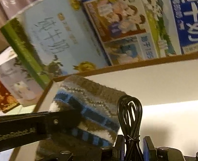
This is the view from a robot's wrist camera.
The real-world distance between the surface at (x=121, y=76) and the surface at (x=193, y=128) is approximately 16.6 centimeters.
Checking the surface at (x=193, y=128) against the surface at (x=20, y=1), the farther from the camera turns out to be the surface at (x=20, y=1).
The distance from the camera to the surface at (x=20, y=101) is 58.3 centimeters.
